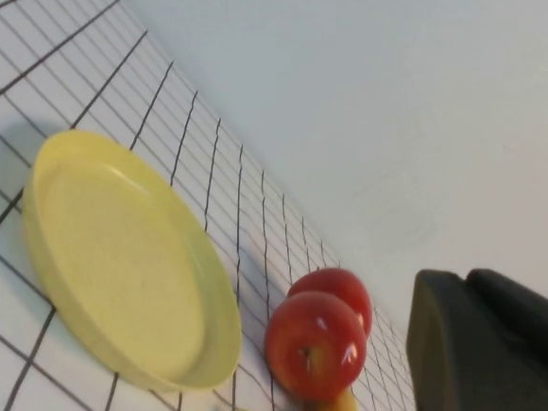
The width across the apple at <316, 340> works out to 7.9 cm.
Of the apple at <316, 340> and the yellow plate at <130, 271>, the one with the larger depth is the apple.
